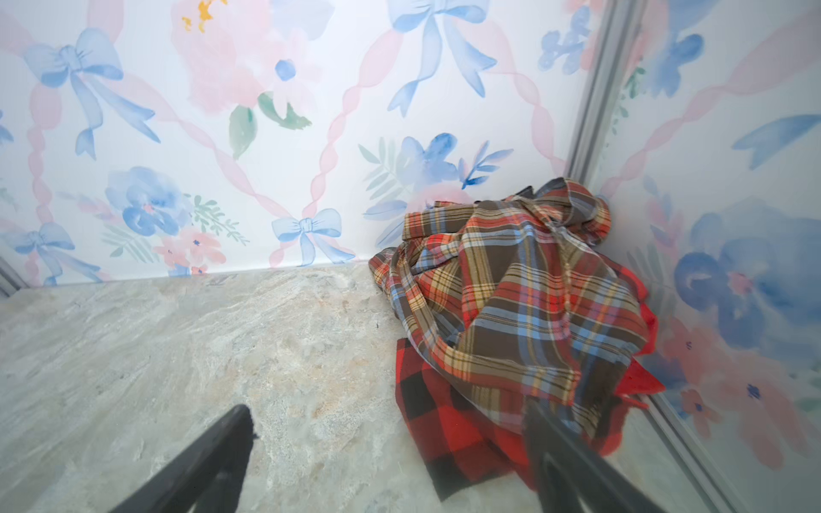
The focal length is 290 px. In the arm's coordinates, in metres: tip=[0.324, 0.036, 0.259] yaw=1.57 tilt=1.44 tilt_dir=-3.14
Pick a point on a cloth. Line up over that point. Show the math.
Cloth: at (517, 311)
Spot straight below the gripper: below the picture
Error right in the picture ≈ 0.113 m
Error up in the picture ≈ 0.143 m
Picture right, in the arm's axes = (cos(yaw), sin(yaw)) = (cos(1.57), sin(1.57)) = (0.001, 1.000)
Picture up, in the arm's axes = (-sin(yaw), cos(yaw)) = (-1.000, 0.001)
Move = error right × picture right + error up × picture up = 0.113 × (0.001, 1.000) + 0.143 × (-1.000, 0.001) = (-0.143, 0.113) m
Target = tip + move = (0.324, 0.036) + (-0.143, 0.113) = (0.181, 0.149) m
Distance to move = √((-0.143)² + 0.113²) = 0.182 m
Lined up before the move (within 0.02 m)? 0.182 ≥ 0.02, so no
